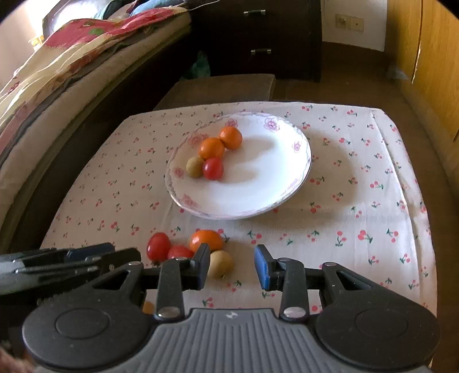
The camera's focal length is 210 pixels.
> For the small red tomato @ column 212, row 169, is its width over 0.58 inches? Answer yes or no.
Yes
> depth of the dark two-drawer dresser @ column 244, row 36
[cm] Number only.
75.8
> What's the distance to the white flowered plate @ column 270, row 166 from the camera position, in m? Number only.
0.277
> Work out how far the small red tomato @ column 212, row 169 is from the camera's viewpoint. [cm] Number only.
26.7
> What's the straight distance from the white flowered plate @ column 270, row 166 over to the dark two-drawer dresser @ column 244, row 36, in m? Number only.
0.838
